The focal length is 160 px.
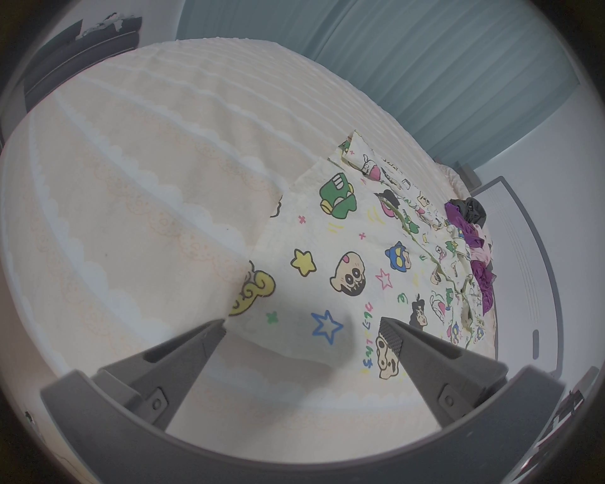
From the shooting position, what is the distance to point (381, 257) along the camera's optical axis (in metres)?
0.172

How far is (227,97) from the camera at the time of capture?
17.6 centimetres

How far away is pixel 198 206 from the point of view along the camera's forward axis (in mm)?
110

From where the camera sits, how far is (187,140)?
4.88 inches

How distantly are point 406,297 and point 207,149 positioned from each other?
0.269m

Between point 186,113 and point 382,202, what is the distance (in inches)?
11.02

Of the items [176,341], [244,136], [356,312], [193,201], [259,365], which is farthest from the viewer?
[244,136]

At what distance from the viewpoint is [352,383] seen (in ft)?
0.338

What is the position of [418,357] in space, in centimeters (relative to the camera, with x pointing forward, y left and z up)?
(4.8, -4.7, -4.6)

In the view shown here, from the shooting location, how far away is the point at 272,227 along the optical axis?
131 millimetres

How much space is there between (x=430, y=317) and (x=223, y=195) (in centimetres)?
29.3

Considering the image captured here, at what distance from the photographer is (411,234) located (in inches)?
9.03

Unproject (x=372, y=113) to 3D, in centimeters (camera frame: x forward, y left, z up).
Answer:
(54.0, -29.4, 53.5)

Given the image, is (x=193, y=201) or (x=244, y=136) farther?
(x=244, y=136)

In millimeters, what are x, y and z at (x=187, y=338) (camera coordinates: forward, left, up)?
(61, 54, -45)

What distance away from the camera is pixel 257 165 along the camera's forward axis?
0.151m

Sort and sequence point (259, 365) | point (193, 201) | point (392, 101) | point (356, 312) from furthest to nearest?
point (392, 101) → point (356, 312) → point (193, 201) → point (259, 365)

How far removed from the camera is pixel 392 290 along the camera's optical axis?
0.162m

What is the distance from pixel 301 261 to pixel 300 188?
7.9cm

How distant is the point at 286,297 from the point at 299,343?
0.108 ft

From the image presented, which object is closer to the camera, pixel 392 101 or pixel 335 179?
pixel 335 179

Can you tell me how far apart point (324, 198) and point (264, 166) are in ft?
0.228

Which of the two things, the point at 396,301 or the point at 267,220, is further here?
the point at 396,301
